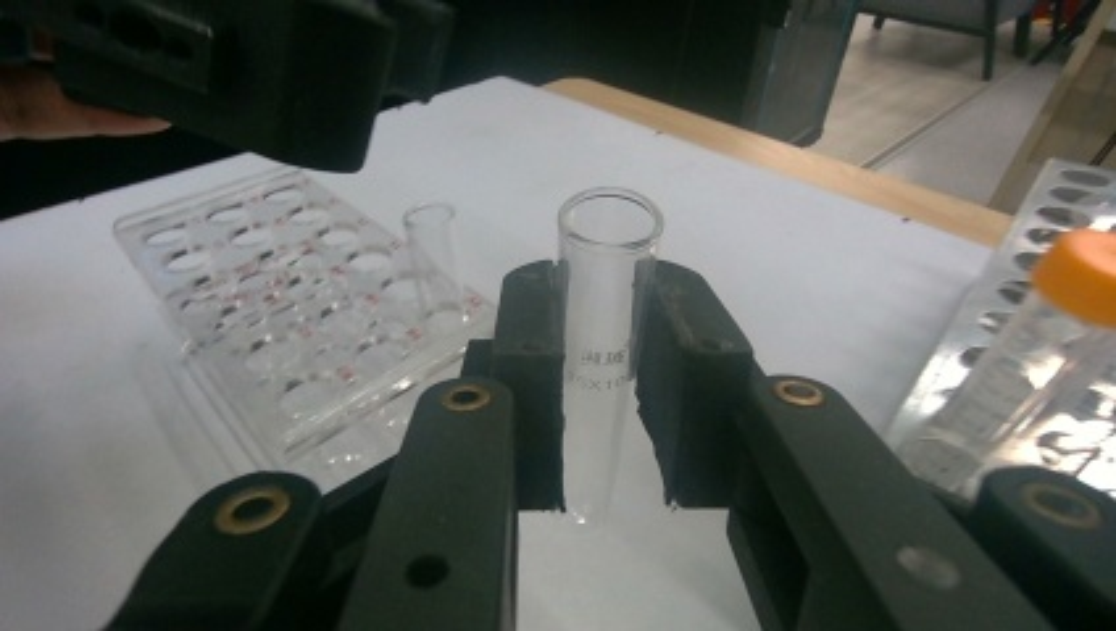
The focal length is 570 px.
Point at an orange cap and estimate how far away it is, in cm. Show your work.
Location: (1075, 269)
Opposite edges: (1073, 232), (1073, 314)
Span in pixels = 314 - 232 = 82 px
Real span ≈ 1.7 cm
Depth = focal length × real span / span in pixels = 570 × 1.7 / 82 = 11.8 cm
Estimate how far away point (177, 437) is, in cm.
23.6
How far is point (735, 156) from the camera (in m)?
0.490
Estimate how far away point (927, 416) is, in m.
0.151
